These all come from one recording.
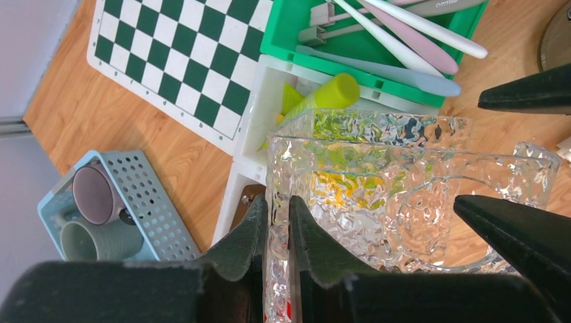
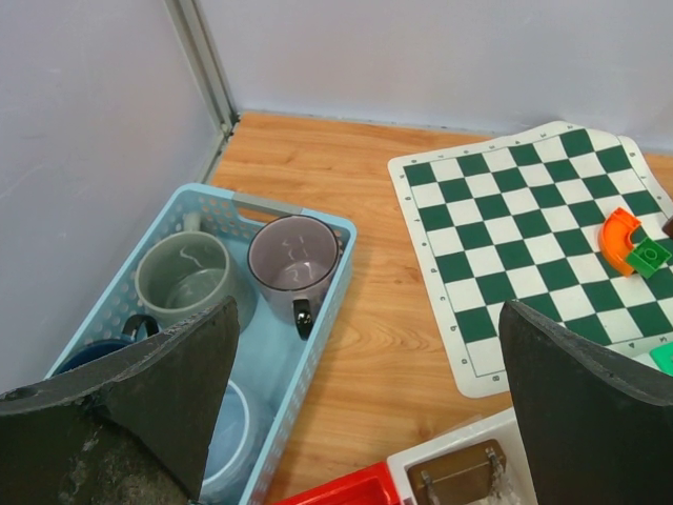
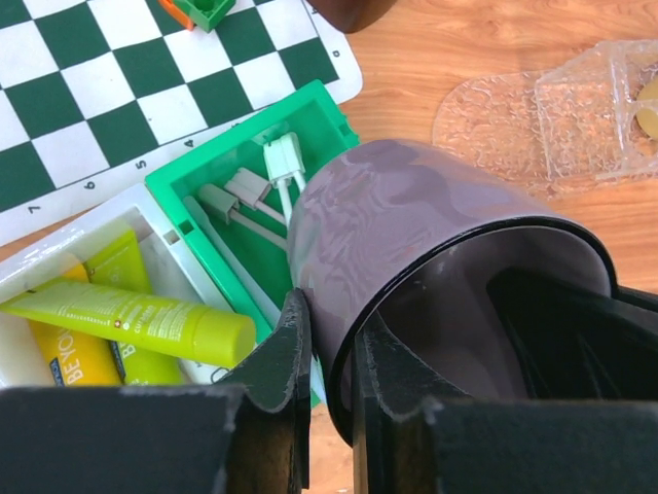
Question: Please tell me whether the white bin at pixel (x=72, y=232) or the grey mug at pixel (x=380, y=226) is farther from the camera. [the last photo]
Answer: The white bin, I'd say.

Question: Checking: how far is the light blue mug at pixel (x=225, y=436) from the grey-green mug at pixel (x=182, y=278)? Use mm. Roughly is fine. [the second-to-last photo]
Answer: About 170 millimeters, straight-line.

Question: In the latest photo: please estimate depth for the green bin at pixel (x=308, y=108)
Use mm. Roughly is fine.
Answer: 278 millimeters.

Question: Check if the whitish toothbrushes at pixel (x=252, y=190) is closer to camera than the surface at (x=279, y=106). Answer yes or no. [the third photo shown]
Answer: No

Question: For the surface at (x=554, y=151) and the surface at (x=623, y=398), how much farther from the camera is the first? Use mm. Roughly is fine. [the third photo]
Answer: It's 285 millimeters deeper.

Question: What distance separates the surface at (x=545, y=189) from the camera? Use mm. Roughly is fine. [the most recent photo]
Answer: 401 millimeters.

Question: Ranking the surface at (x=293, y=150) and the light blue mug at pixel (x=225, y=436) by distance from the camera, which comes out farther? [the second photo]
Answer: The surface at (x=293, y=150) is more distant.

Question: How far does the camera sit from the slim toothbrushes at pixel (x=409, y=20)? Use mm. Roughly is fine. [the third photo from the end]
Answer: The depth is 285 millimeters.

